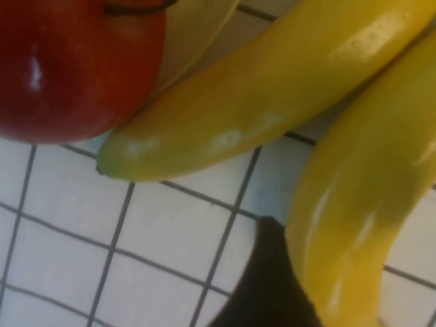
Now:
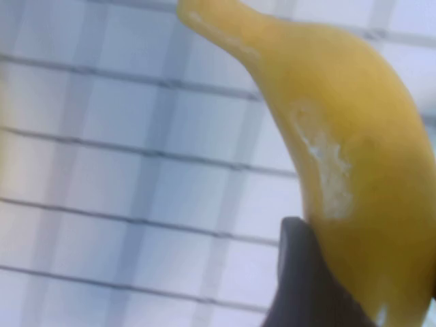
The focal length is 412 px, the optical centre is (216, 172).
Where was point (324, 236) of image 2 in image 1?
moved
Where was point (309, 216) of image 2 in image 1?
moved
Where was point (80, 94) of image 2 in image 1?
out of view
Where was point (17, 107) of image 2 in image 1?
out of view
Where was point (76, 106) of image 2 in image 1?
out of view
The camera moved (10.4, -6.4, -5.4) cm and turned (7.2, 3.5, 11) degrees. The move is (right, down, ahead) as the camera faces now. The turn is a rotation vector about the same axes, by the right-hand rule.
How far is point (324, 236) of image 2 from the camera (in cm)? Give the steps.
Same point in image 1: it moved, so can't triangulate
Depth ~ 10.8 cm
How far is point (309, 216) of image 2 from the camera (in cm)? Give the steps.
Same point in image 1: it moved, so can't triangulate
Depth ~ 11.3 cm
